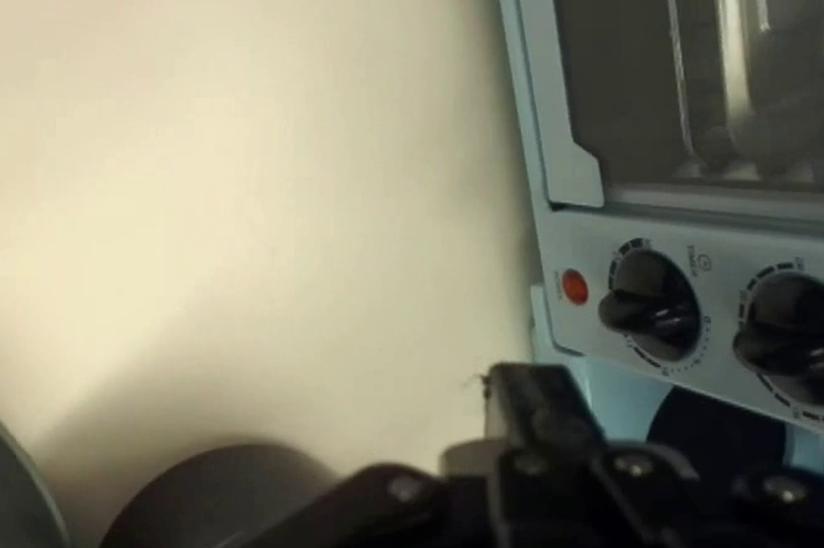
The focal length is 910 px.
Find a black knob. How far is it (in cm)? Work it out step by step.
Position in the image: (648, 310)
Opposite edges: (632, 339), (678, 268)
Size in pixels = √((678 − 632)² + (339 − 268)²) = 85 px
True size ≈ 2.8 cm
Depth = focal length × true size ÷ size in pixels = 910 × 2.8 ÷ 85 = 30.0 cm
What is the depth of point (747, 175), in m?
0.27
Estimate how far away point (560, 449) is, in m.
0.13
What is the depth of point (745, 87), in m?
0.27
